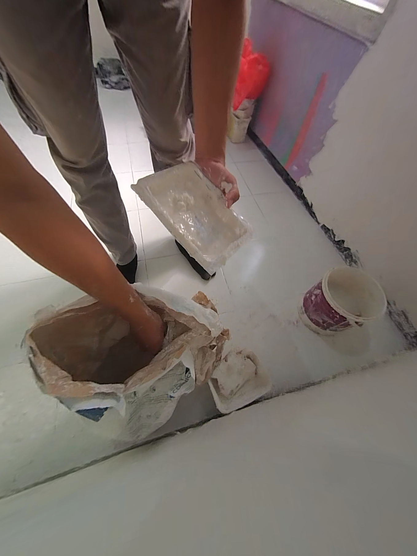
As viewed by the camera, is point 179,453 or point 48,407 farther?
point 48,407

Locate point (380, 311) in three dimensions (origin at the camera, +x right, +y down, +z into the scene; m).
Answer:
(0.573, 0.110, 0.661)

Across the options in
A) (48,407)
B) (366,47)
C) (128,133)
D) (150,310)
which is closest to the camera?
(150,310)

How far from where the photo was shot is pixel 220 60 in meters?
0.323

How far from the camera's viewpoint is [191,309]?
1.353 feet

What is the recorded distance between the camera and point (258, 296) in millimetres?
845

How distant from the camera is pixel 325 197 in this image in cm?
103.1

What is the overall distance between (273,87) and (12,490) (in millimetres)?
1890

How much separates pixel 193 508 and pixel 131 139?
1.870 meters

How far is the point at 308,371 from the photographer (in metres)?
0.708

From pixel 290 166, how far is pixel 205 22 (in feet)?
3.296

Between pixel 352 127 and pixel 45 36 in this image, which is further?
pixel 352 127

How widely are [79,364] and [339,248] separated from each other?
1.188 metres

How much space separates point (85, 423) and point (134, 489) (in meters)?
0.233

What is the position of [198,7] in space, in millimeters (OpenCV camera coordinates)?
(-15, -408, 300)

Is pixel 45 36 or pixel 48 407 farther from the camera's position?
pixel 48 407

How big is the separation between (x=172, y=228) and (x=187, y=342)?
239 millimetres

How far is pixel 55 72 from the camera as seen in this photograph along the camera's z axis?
0.344 meters

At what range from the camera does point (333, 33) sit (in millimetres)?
781

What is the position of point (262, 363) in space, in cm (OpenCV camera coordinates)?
(18.4, 29.0, 67.7)

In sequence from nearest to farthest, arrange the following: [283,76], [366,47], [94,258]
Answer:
1. [94,258]
2. [366,47]
3. [283,76]

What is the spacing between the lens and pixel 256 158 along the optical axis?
4.786ft

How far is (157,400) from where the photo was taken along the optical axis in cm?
42.9
